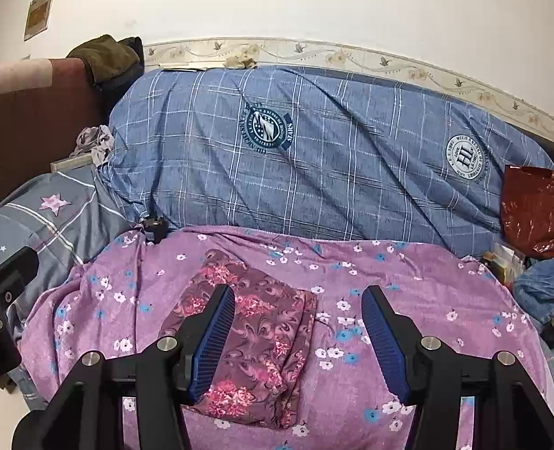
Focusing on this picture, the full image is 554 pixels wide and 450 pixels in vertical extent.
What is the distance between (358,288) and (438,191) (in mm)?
318

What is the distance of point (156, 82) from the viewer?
2.220 feet

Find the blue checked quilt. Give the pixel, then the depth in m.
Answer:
[335,162], 0.628 m

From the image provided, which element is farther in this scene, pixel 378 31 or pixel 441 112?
pixel 378 31

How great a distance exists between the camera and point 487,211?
0.583 m

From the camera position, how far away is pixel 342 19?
70.9 cm

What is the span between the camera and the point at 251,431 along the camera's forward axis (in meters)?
0.273

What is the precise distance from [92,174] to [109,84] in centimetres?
32.7

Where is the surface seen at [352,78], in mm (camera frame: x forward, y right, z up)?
(679, 209, 415)

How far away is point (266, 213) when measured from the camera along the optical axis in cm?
66.1

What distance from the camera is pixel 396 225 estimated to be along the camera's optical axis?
620 millimetres

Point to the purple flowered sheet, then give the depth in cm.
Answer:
(402, 269), 56.3 cm

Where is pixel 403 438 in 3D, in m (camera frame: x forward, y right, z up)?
(0.249, 0.158, -0.282)

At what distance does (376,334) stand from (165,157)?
0.712 meters

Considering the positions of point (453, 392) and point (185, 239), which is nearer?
point (453, 392)

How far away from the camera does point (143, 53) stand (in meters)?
0.831

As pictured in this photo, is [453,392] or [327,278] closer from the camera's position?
[453,392]

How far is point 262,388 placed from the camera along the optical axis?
29.1cm

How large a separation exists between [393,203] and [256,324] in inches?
17.05
